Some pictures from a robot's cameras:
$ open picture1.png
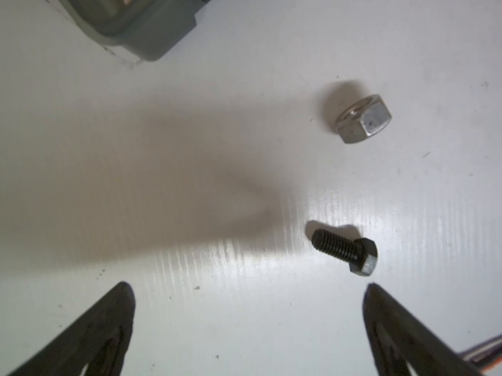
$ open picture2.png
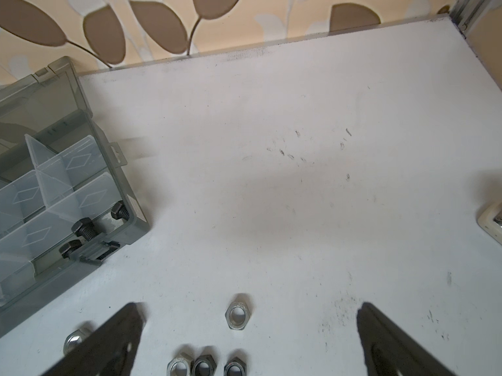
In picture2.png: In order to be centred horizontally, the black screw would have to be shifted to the right.
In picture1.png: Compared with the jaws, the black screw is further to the right in the image.
